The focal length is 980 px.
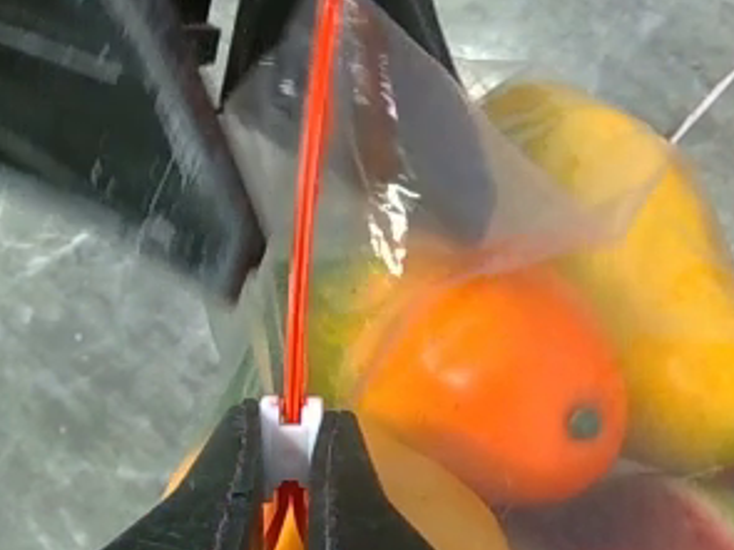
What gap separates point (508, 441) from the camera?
177 millimetres

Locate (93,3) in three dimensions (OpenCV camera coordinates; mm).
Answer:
(-40, -39, 141)

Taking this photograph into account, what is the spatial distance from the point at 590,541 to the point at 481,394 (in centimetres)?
3.8

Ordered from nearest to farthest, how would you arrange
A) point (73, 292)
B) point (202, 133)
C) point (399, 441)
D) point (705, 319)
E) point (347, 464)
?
point (347, 464) < point (202, 133) < point (399, 441) < point (705, 319) < point (73, 292)

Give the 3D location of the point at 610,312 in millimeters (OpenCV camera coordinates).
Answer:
(51, 8, 205)

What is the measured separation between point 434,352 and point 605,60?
0.800 feet

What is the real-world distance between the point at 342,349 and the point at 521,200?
4.7cm

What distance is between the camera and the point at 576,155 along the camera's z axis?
23.2 centimetres

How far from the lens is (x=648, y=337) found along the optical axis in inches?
8.23

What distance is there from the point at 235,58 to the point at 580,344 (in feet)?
0.316

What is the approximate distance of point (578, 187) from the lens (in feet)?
0.731

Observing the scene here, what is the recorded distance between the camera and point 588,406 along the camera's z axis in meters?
0.186

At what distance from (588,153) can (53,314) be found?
31.7 centimetres

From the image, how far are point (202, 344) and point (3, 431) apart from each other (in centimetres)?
12.1

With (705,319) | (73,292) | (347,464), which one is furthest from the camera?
(73,292)

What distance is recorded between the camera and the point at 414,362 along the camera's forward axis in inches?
6.86

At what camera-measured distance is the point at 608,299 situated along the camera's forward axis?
206 mm

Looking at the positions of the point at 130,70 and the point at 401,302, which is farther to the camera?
the point at 401,302

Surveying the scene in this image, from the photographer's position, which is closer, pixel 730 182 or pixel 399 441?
pixel 399 441

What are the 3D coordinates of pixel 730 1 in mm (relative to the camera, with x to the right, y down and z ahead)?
(134, -101, 370)

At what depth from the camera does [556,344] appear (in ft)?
0.610

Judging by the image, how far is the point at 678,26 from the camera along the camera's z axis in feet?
1.233
